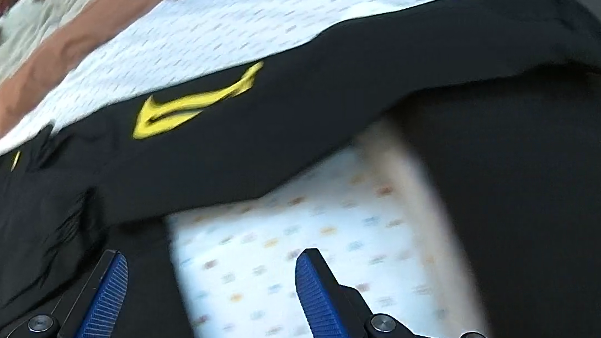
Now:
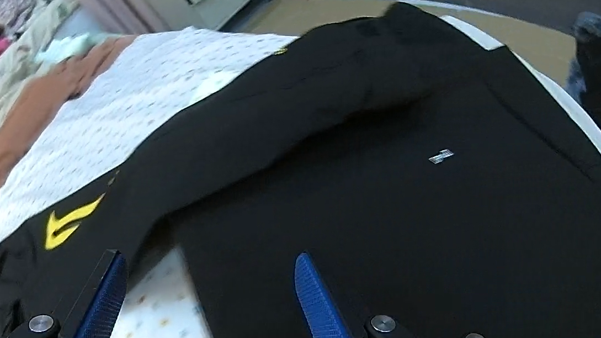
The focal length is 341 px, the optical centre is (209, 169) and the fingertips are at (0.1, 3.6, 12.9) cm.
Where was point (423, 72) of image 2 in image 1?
out of view
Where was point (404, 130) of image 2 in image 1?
[571, 93]
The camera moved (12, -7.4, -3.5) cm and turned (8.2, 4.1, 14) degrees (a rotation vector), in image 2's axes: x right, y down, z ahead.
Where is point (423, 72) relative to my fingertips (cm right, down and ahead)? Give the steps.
Match in image 1: out of view, so can't triangulate
Depth by eye ≈ 17.0 cm
Right of the camera ≈ 12.9 cm
Down from the camera ≈ -5.8 cm
From the fingertips = (right, down, depth) - fingertips = (12.9, -5.8, 17.0) - (0.1, 3.6, 12.9) = (12.8, -9.4, 4.1) cm
Between the fingers? no
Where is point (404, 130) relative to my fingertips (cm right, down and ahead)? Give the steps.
Match in image 1: (571, 93)
Lens distortion: too large to triangulate
Depth by eye ≈ 16.9 cm
Right of the camera ≈ 11.0 cm
Down from the camera ≈ -2.2 cm
From the fingertips = (right, down, depth) - fingertips = (11.0, -2.2, 16.9) - (0.1, 3.6, 12.9) = (10.9, -5.8, 4.0) cm
Between the fingers? no
